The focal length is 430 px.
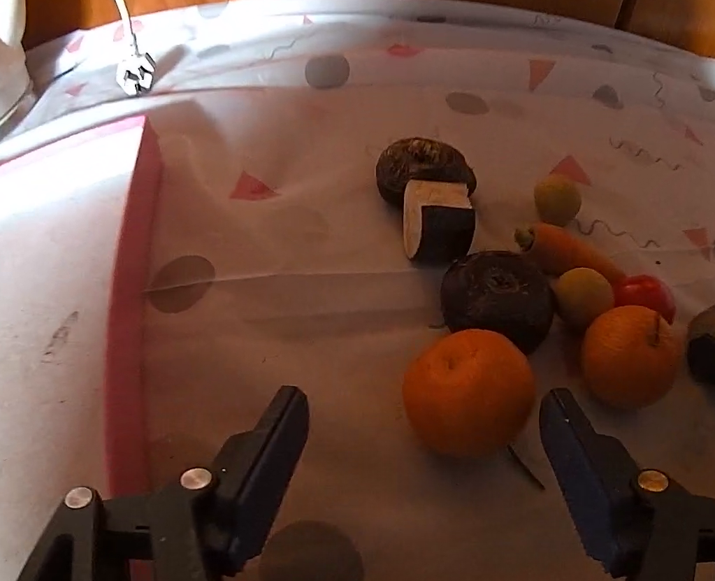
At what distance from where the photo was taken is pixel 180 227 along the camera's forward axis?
7.58 inches

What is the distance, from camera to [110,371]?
0.115 metres

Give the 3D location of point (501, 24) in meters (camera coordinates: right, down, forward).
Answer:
(0.142, -0.280, 0.369)

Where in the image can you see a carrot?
[574, 249]

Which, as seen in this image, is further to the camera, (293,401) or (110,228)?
(110,228)

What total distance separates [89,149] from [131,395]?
15.5 cm

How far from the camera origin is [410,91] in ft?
0.901

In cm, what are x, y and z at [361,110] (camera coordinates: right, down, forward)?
(0.0, -11.5, 25.9)

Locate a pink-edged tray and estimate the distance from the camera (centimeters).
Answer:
(136, 238), 16.6 centimeters

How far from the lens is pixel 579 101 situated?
28.8 cm

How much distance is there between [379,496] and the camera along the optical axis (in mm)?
124

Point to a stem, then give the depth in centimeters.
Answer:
(656, 332), 12.2 centimeters

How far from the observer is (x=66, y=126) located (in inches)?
9.79

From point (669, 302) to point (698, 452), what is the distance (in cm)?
6.8

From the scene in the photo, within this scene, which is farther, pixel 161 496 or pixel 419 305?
pixel 419 305

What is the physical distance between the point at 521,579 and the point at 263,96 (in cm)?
29.1

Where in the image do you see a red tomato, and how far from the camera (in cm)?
[644, 293], 15.1 cm

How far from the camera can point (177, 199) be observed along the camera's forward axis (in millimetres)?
205

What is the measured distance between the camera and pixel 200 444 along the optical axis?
13.2 cm

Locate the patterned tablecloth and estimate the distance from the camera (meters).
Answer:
[636,126], 0.275 meters

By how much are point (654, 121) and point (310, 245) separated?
1.037 feet

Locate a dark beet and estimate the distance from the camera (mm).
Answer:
(496, 299), 148 mm

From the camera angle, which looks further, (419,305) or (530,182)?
(530,182)
